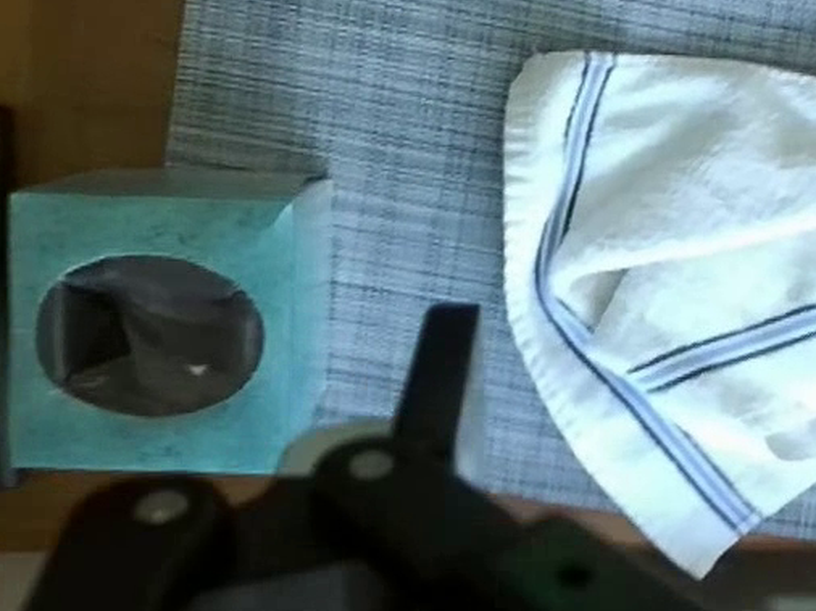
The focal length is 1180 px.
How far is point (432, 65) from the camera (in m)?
0.604
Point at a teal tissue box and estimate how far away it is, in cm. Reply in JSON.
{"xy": [168, 258], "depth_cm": 47.9}
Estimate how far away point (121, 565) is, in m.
0.100
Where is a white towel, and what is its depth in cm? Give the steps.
Location: (707, 174)
Opposite edges: (691, 571), (718, 60)
Size in the image = sqrt((718 - 691)**2 + (571 - 60)**2) = 512 px
True size ~ 26.8 cm
Depth = focal length * true size / size in the image = 1180 * 26.8 / 512 = 61.8 cm
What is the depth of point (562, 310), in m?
0.610
